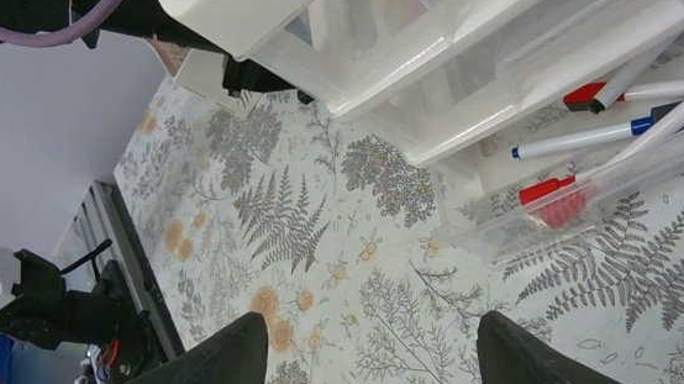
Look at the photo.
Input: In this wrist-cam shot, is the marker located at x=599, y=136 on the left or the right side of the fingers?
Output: Right
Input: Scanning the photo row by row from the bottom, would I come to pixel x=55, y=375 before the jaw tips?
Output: Yes
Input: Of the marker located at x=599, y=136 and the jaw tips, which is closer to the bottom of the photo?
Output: The jaw tips
